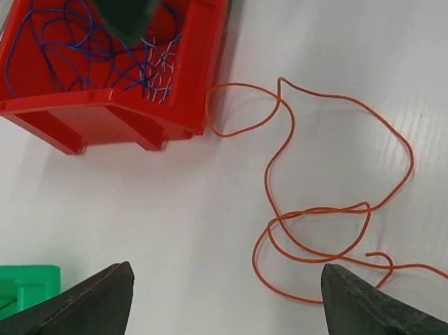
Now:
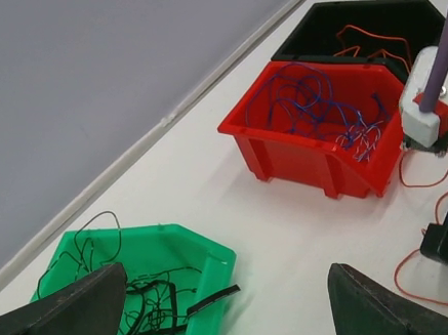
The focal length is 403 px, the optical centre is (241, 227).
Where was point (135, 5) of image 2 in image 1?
out of view
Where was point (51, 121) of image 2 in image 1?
out of view
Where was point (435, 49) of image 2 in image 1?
out of view
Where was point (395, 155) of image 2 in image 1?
[204, 72]
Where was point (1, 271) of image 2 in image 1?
out of view
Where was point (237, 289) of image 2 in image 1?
hidden
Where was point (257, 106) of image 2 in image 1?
[23, 62]
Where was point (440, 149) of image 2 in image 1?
moved
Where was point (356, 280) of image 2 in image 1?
on the gripper
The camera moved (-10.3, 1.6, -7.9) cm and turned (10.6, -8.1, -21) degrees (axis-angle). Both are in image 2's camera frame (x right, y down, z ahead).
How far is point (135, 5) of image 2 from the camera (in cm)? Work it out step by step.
Match in image 1: out of view, so can't triangulate
Estimated depth ≈ 54.0 cm
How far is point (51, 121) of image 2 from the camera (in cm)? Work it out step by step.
Match in image 1: out of view, so can't triangulate
Estimated depth ≈ 52.8 cm
